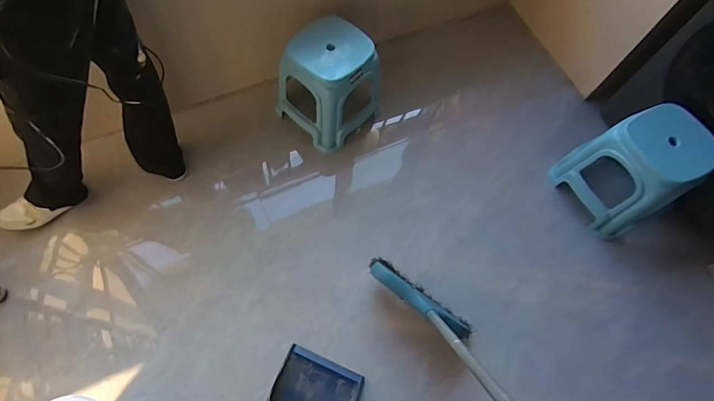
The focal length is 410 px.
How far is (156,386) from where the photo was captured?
44.49 inches

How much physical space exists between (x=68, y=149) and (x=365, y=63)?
891 millimetres

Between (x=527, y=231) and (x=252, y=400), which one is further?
(x=527, y=231)

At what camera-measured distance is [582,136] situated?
1706 mm

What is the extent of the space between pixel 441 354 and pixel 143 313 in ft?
5.96

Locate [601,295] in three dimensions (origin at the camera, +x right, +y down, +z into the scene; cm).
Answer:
(78.2, 31.0, 136.7)

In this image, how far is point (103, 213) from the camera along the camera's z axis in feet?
4.50

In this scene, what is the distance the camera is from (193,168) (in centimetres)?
143.6

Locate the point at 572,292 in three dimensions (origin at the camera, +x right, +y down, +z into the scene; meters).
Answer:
(0.691, 0.298, 1.365)

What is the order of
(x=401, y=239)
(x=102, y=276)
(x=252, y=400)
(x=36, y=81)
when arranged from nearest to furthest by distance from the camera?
(x=36, y=81)
(x=252, y=400)
(x=401, y=239)
(x=102, y=276)

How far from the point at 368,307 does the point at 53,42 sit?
1040 millimetres

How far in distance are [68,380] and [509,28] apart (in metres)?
2.06

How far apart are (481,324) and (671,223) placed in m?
0.75

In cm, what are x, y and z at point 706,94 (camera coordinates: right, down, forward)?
(105.3, -31.9, 133.0)

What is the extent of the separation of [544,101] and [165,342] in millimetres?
1714

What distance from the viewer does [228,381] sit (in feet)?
3.81

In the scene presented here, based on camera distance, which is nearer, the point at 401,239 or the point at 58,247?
the point at 401,239

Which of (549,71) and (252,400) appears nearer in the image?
(252,400)

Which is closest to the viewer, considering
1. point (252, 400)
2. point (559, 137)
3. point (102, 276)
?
point (252, 400)

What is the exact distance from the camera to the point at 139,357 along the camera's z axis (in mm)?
1206

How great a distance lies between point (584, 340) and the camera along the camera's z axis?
129.6cm

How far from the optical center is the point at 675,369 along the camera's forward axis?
127.5cm

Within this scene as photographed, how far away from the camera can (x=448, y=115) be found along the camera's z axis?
2.40 m
